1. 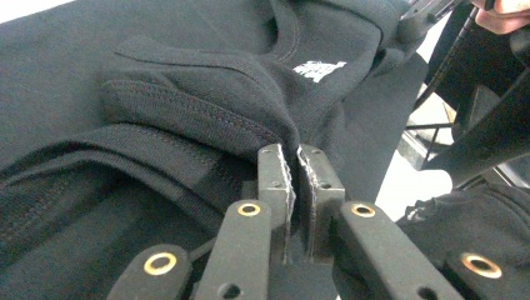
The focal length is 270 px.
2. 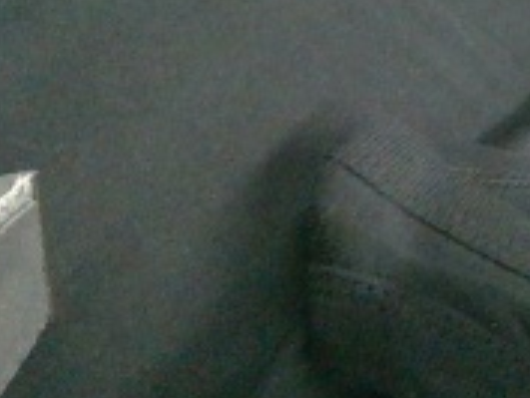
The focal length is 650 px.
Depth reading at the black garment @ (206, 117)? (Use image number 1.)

Roughly 98mm.

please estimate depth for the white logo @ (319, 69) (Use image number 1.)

166mm from the camera.

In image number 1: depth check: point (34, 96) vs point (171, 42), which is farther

Point (171, 42), by depth.

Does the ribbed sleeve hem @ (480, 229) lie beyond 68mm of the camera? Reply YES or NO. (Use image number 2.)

YES

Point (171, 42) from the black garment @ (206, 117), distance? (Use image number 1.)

Approximately 96mm.

